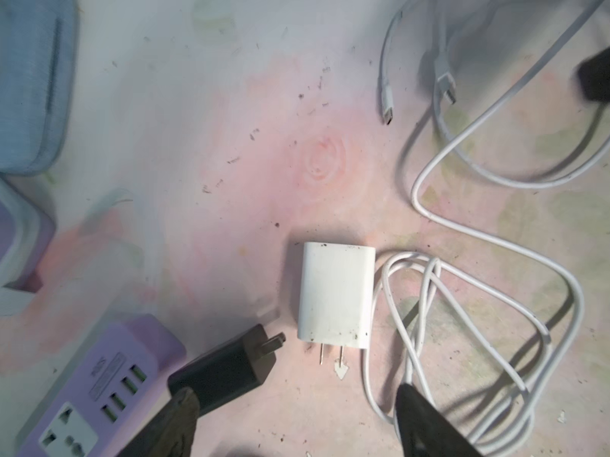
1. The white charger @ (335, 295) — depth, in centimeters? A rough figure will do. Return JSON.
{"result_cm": 16}
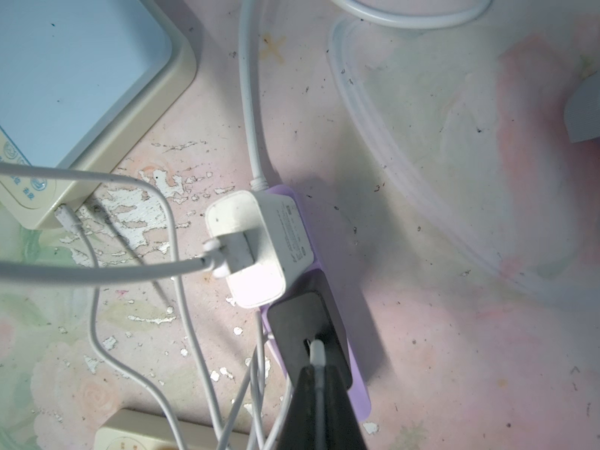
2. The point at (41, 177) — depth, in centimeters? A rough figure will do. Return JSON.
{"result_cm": 18}
